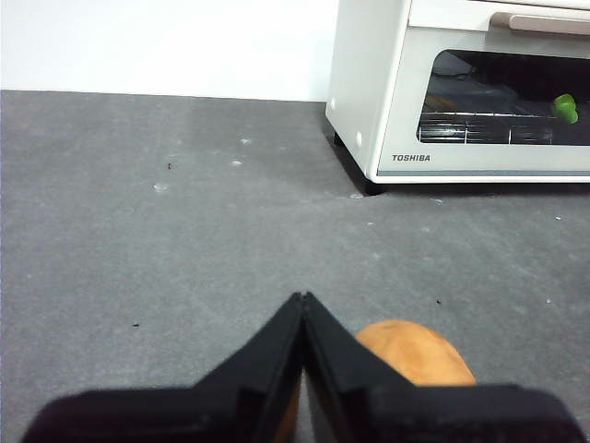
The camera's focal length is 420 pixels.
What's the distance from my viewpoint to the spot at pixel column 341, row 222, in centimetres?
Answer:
About 41.0 cm.
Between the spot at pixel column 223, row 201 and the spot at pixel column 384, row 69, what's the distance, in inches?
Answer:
About 7.8 in.
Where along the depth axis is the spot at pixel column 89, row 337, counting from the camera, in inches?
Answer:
About 10.5 in.
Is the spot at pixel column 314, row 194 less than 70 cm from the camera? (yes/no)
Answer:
Yes.
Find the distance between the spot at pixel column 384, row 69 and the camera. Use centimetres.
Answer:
About 38.5 cm.
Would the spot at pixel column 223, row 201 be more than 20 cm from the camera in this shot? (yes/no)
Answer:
Yes.
